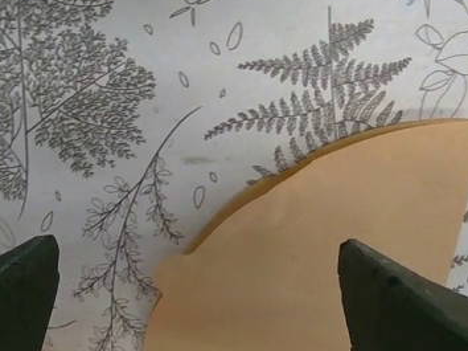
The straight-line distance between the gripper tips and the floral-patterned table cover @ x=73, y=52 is 8.8 centimeters.
